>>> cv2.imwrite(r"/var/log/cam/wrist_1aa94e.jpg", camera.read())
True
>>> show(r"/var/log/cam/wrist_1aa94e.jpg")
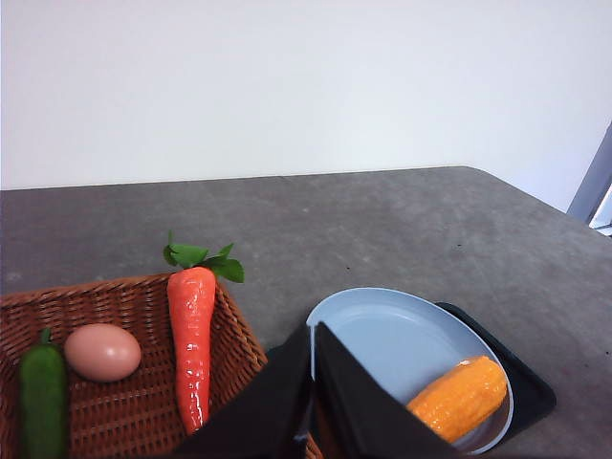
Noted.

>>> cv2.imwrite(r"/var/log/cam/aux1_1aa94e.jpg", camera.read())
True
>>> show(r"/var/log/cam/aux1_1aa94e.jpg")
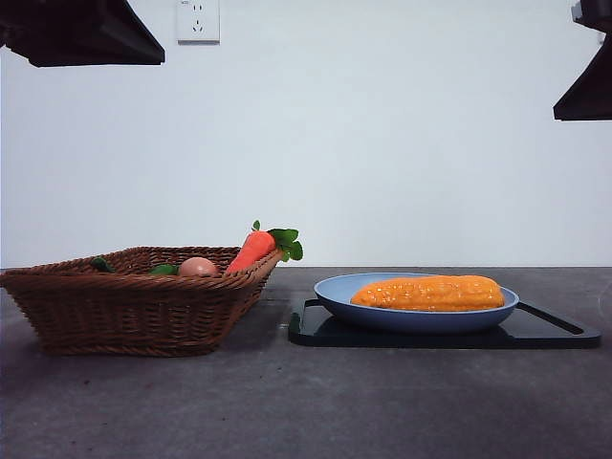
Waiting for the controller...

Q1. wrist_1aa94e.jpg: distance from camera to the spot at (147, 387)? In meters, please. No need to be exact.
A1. 0.35m

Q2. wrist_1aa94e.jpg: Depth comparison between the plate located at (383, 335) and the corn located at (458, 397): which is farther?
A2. the plate

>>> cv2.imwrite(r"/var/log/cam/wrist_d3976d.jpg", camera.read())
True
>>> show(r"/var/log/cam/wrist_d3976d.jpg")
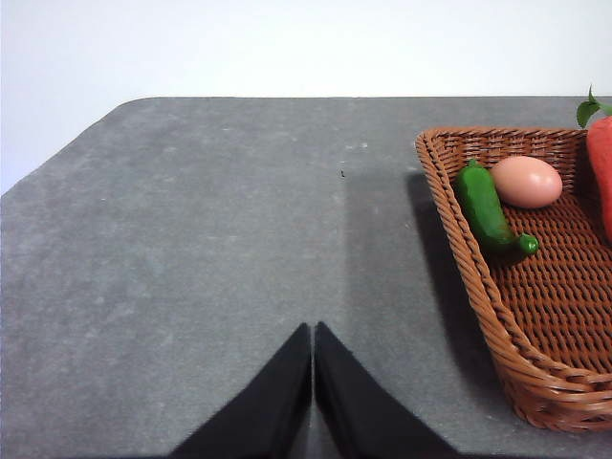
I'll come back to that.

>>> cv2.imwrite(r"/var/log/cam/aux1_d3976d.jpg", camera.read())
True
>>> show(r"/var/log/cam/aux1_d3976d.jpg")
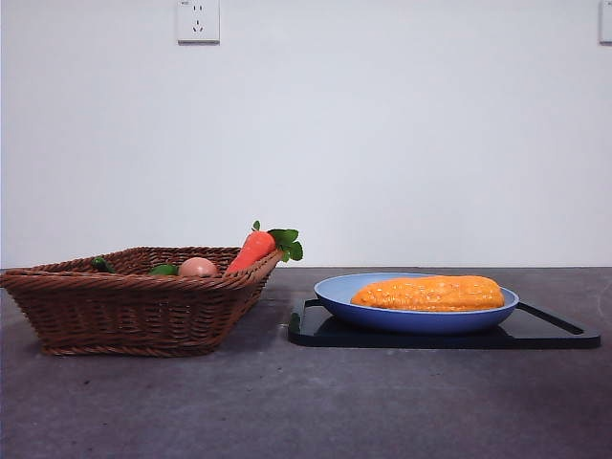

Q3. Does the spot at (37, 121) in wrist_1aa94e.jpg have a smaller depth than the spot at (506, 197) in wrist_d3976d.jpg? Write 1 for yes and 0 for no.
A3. 0

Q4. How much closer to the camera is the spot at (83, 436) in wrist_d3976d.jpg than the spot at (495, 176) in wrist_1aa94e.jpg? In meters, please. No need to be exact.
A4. 0.86m

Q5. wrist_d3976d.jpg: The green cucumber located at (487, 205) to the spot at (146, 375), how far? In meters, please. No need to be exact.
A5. 0.27m

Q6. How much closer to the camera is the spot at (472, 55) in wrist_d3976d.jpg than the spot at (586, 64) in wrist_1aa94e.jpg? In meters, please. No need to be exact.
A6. 0.43m

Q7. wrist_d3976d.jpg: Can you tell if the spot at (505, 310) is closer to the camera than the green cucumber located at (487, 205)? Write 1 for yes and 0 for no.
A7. 1

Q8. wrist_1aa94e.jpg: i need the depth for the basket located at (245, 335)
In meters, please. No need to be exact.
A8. 0.35m

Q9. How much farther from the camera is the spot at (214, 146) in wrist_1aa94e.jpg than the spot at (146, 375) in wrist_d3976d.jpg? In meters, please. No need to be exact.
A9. 0.46m

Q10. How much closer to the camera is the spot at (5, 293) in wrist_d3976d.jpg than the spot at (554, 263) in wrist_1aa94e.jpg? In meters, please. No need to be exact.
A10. 0.41m

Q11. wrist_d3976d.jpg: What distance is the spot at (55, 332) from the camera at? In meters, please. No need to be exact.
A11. 0.28m

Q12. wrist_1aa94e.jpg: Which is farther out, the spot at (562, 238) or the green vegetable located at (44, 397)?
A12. the spot at (562, 238)

